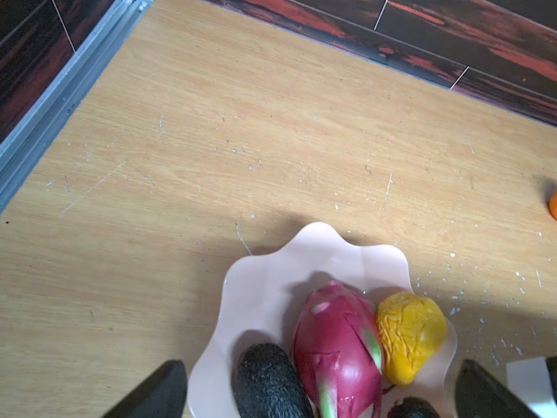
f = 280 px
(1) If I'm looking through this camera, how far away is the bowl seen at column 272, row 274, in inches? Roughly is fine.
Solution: 11 in
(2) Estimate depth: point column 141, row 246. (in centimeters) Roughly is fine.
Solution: 33 cm
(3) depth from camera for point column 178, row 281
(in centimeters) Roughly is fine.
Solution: 32 cm
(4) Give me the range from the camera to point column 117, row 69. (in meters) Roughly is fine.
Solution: 0.44 m
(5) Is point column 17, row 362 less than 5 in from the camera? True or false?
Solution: false
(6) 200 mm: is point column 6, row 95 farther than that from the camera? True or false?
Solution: true
